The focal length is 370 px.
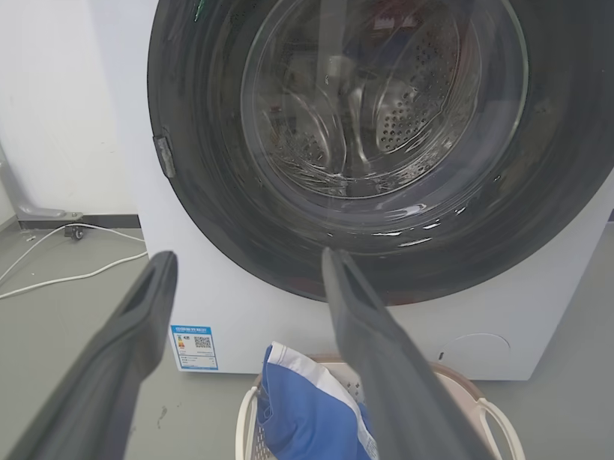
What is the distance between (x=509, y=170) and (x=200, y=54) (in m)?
0.355

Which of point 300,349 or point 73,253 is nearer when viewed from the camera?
point 300,349

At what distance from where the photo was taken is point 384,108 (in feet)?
1.484

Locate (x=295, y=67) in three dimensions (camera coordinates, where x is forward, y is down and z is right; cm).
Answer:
(42.5, -18.6, -1.5)

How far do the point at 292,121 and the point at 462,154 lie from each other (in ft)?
0.702

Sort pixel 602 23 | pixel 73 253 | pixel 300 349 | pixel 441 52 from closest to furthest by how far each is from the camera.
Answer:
1. pixel 602 23
2. pixel 441 52
3. pixel 300 349
4. pixel 73 253

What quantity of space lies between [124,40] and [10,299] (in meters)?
0.830

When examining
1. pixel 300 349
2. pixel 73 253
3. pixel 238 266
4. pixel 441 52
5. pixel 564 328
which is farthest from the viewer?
pixel 73 253

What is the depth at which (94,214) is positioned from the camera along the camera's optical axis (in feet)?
3.721

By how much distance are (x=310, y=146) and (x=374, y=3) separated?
169mm

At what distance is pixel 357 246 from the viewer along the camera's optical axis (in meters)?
0.476

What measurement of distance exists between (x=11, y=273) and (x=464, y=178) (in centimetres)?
113.6

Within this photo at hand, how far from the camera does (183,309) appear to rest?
0.562m

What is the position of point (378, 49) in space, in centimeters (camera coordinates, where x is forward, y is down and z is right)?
(41.3, -19.6, 7.7)

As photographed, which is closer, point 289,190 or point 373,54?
point 373,54

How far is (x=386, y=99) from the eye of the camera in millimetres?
446

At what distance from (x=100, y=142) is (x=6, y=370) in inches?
25.05

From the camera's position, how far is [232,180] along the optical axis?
434 millimetres

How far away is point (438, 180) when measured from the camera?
1.619 ft

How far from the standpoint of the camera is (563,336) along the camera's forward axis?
0.773 meters

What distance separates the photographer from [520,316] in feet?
1.872

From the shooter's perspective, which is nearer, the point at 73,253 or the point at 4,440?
the point at 4,440

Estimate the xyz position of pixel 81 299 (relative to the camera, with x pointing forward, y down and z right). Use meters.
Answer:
(0.855, 0.173, -0.561)
